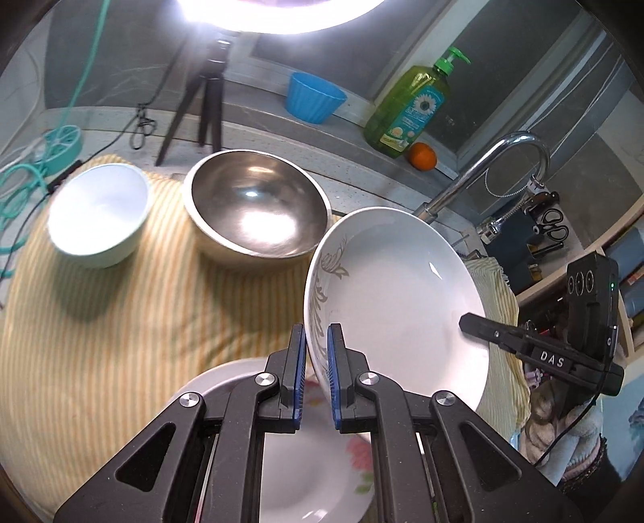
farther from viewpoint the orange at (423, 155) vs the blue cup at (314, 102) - The orange.
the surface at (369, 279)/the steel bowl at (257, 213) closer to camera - The surface at (369, 279).
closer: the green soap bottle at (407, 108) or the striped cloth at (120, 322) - The striped cloth.
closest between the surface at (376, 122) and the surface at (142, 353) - The surface at (142, 353).
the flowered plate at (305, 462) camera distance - 168 millimeters.
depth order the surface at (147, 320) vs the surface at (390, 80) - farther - The surface at (390, 80).
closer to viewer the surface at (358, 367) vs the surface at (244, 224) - The surface at (358, 367).
